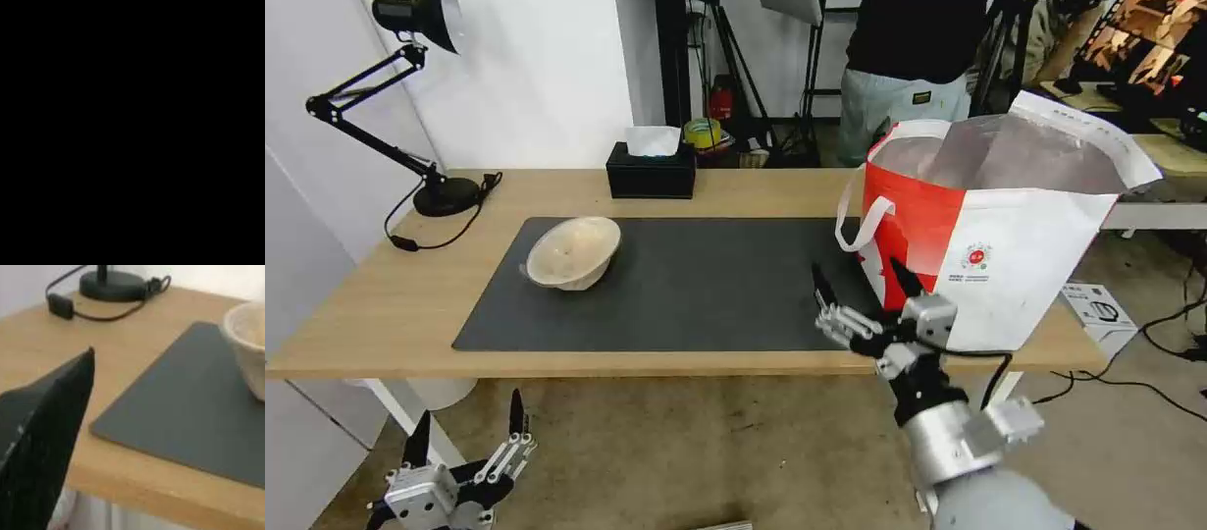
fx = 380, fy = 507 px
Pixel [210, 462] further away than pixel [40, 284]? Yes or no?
No.
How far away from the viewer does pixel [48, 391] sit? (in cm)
10.6
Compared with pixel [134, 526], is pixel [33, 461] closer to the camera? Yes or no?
Yes.
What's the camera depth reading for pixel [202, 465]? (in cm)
36.4
